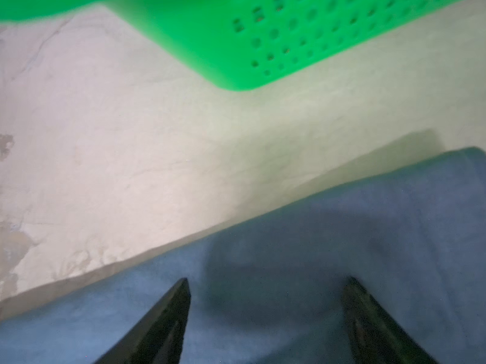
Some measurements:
Would a small pan to the right move the cloth located at (404, 229) closer to the edge of the picture?
No.
After turning this image 90 degrees to the right, is the cloth located at (404, 229) in the top or bottom half?
Bottom.
